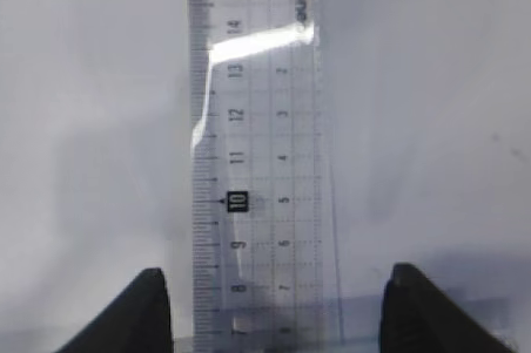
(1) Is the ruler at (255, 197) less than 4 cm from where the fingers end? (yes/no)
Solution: Yes.
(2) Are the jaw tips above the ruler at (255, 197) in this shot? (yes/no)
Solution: No.
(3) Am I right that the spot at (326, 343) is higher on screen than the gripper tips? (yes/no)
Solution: No.
